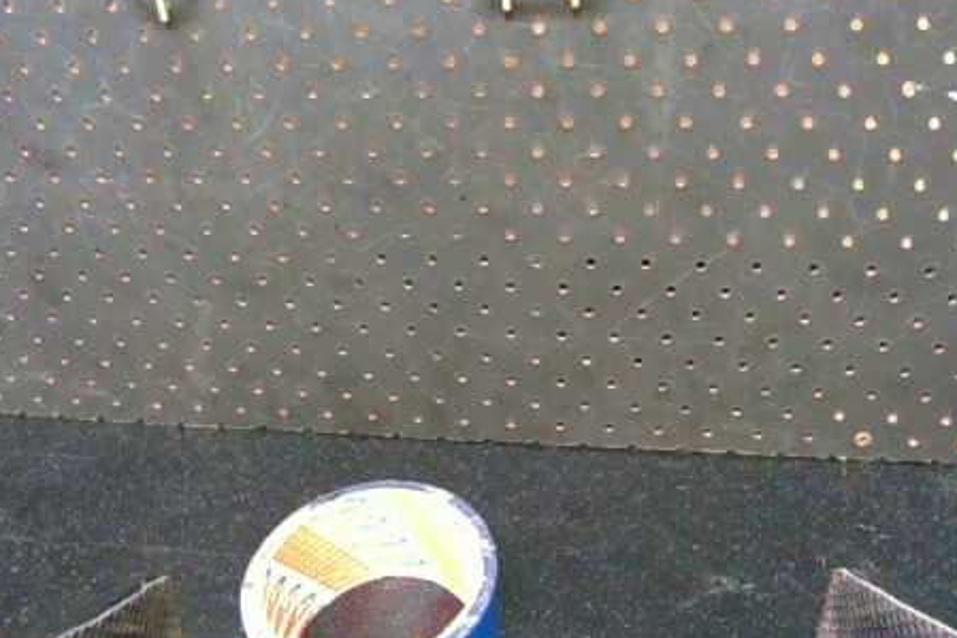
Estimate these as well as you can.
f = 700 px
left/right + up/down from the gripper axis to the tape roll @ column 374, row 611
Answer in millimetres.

Shift 55mm to the left and 149mm down.

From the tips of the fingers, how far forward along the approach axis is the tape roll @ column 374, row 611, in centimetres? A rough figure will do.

About 13cm along the axis.

